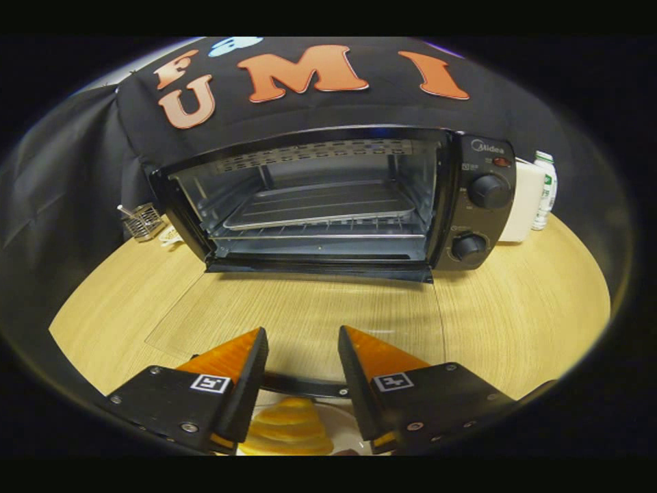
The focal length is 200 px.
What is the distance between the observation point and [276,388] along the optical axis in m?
0.125

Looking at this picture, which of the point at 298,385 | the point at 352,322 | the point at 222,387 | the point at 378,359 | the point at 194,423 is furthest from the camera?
the point at 352,322

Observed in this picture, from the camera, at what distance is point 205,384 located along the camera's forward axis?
0.051m

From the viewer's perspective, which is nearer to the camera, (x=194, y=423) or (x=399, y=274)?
(x=194, y=423)

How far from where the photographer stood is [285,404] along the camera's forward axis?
0.371 ft

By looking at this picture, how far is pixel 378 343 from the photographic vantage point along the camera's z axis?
114 millimetres

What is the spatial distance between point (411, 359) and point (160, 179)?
1.017 feet

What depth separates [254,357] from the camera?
0.306 feet

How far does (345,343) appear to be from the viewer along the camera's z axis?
0.121 metres

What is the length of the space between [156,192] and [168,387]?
0.238 m

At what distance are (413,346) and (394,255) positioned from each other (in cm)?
11.0

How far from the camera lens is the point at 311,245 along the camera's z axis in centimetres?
26.6

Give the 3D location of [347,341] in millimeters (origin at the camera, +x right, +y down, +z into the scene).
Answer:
(16, 64, 121)

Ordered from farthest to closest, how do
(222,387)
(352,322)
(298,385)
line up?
(352,322), (298,385), (222,387)

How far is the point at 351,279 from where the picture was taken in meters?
0.241

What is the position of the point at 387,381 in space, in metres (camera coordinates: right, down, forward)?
(0.035, 0.061, 0.069)

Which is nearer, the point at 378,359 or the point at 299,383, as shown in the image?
the point at 378,359

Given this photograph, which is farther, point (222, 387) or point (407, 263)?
point (407, 263)

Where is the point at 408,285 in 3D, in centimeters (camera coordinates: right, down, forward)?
(11.0, 4.4, 22.4)

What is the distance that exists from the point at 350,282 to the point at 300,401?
15.3 centimetres

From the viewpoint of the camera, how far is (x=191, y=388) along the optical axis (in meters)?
0.045

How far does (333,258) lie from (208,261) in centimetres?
19.0

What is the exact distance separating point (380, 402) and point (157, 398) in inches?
3.76
